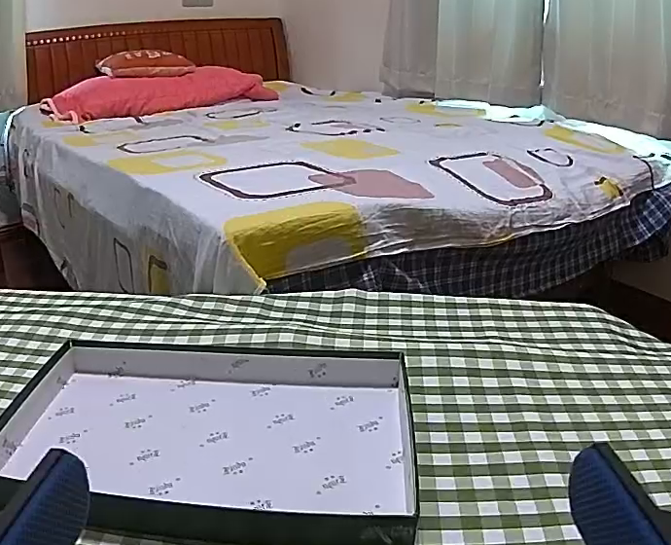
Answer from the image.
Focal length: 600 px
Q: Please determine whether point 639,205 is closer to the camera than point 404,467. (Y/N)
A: N.
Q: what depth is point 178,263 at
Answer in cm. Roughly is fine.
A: 89 centimetres.
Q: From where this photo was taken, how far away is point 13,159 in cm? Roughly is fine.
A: 213 centimetres.
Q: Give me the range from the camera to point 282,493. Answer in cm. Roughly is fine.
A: 41 centimetres.
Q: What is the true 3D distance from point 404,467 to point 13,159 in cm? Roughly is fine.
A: 226 centimetres.
